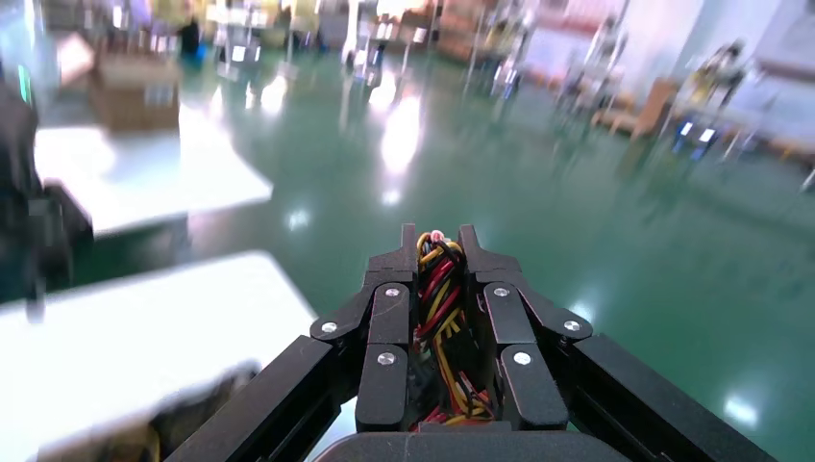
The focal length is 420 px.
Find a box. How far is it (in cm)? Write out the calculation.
Pixel: (134, 87)
Edge pixels: (135, 55), (135, 130)
Size in the image = 130 - 55 = 75 px
Real size ≈ 28.0 cm
Depth = focal length * real size / size in the image = 420 * 28.0 / 75 = 156.8 cm
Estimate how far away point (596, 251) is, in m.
2.89
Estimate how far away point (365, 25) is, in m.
7.46
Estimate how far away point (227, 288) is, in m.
0.99
